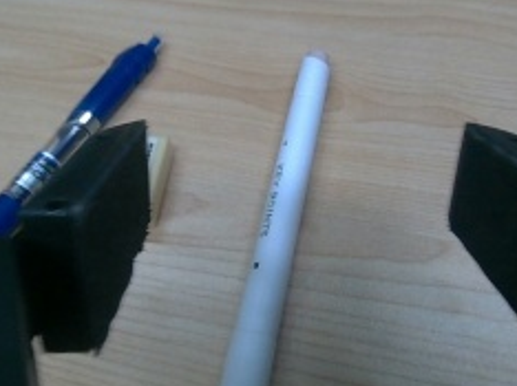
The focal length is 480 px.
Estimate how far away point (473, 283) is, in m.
0.15
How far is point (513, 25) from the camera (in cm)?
22.4
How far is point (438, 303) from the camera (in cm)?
14.7
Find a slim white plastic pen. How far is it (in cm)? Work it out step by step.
Position in the image: (281, 210)
Edge pixels: (261, 224), (297, 231)
Apparent span = √((297 − 261)² + (231 − 224)²) = 37 px
True span ≈ 1.2 cm
Distance = focal length × true span / apparent span = 480 × 1.2 / 37 = 15.6 cm
